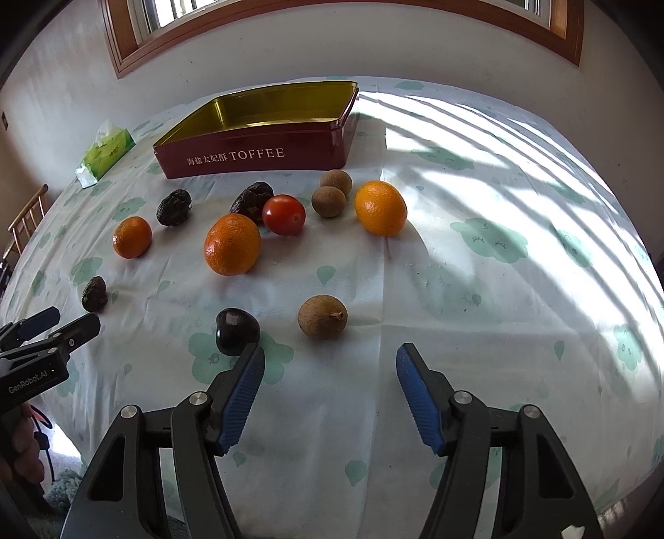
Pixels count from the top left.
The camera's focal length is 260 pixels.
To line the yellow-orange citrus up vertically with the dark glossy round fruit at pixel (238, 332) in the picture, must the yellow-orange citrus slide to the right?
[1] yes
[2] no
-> 2
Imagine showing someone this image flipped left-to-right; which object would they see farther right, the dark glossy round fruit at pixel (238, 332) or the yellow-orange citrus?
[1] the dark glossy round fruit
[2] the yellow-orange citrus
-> 1
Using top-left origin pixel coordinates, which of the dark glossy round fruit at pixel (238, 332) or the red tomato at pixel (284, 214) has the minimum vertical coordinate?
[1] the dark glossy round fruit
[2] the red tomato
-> 2
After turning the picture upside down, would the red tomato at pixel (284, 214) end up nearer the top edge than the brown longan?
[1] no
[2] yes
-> 1
